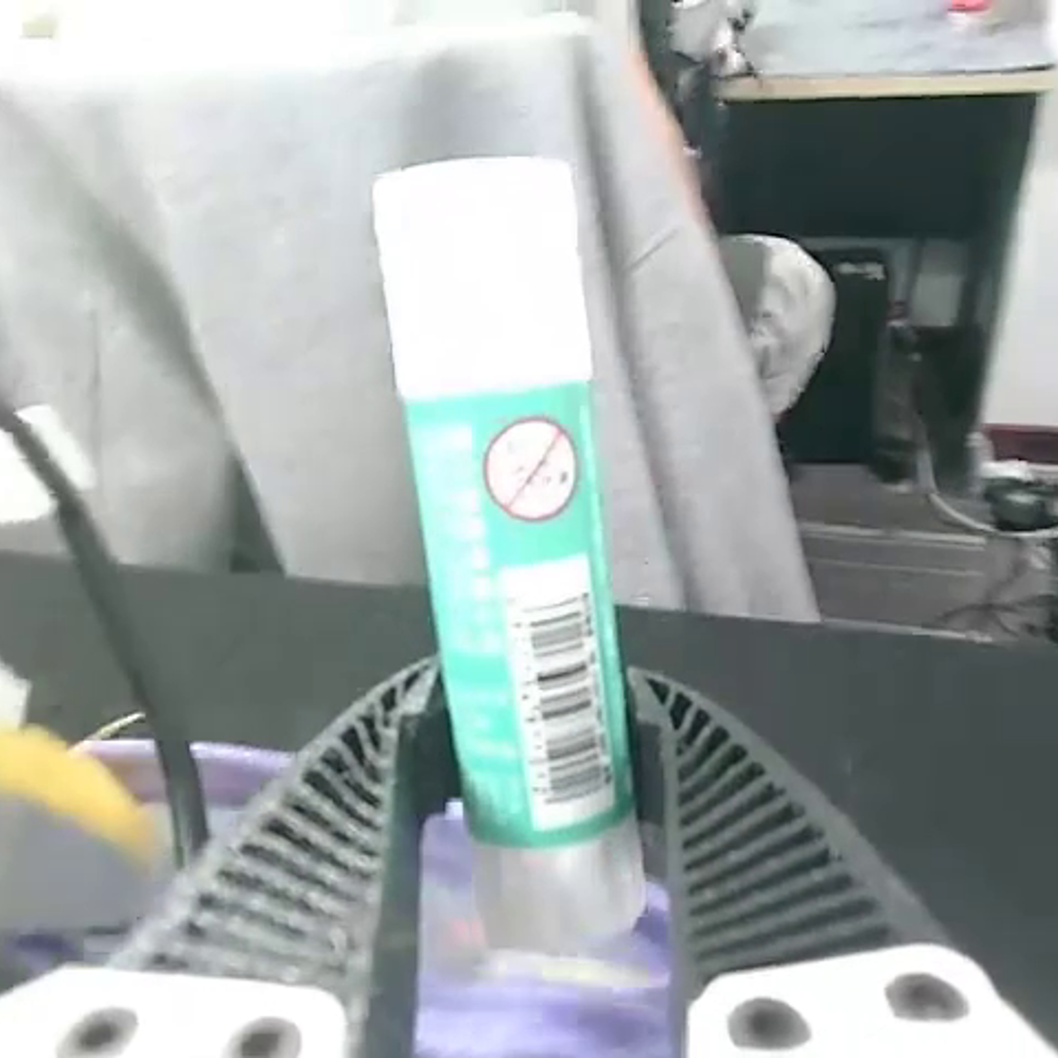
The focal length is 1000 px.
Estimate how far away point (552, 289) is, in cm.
10.9
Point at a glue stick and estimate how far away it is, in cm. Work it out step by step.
Position in the image: (514, 554)
Opposite edges: (469, 160), (550, 950)
Size in the image = sqrt((550 - 469)**2 + (950 - 160)**2) = 794 px
Real size ~ 9.3 cm
Depth = focal length * real size / size in the image = 1000 * 9.3 / 794 = 11.7 cm
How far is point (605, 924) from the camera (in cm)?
12.6
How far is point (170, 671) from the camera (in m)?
0.454
